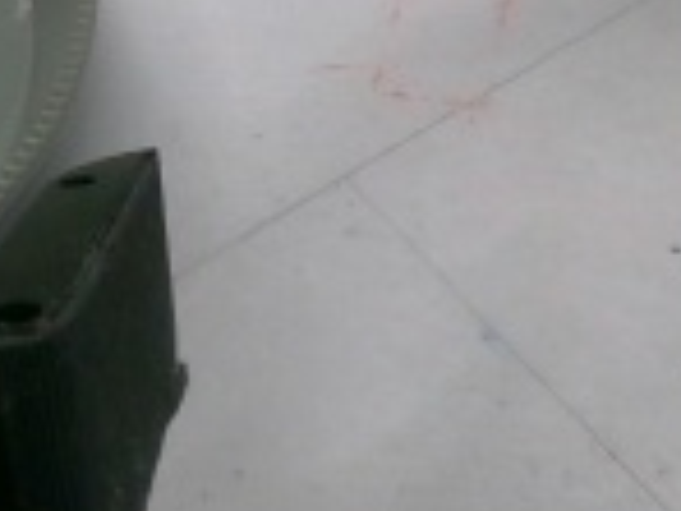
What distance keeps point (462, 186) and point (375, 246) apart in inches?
0.85

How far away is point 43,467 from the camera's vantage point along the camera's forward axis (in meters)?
0.079

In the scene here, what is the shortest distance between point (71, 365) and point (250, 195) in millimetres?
113

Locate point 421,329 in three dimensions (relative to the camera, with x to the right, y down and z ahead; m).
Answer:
(0.014, 0.013, 0.173)

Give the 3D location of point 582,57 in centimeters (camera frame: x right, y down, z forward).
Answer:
(5.0, -4.1, 20.8)

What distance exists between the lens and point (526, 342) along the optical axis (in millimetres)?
170

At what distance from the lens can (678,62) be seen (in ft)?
0.680

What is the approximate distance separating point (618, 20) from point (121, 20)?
0.347 ft

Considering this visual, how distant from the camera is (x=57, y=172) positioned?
194 millimetres

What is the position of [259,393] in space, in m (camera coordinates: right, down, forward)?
(-0.013, 0.023, 0.166)

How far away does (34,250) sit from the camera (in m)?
0.090

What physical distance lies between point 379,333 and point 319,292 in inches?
0.53

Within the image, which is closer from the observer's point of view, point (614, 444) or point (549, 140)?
point (614, 444)

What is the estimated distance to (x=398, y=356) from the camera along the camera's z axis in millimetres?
170

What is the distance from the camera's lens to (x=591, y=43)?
211 mm

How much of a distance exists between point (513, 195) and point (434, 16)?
0.164 ft

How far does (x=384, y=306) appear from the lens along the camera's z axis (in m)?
0.175

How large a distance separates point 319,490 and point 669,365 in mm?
63

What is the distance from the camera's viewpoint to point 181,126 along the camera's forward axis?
200 mm

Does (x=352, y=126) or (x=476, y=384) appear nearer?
(x=476, y=384)
